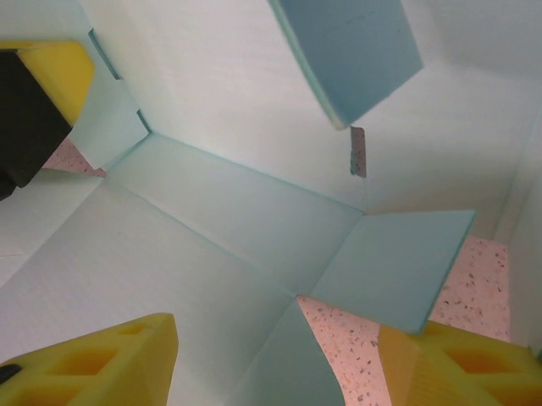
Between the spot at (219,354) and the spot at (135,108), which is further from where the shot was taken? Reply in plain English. Of the spot at (135,108) and the spot at (219,354), the camera is farther from the spot at (135,108).
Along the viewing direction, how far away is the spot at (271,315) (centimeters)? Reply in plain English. In this image, the depth of the spot at (271,315) is roughly 12.9 cm.
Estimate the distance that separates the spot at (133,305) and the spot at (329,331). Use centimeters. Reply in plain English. The distance separating the spot at (133,305) and the spot at (329,331) is roughly 12.6 cm.
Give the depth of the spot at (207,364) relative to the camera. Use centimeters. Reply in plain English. The spot at (207,364) is at a depth of 12.5 cm.
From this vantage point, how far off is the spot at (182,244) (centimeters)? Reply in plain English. The spot at (182,244) has a depth from the camera of 15.3 cm.
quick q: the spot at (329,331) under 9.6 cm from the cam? No.
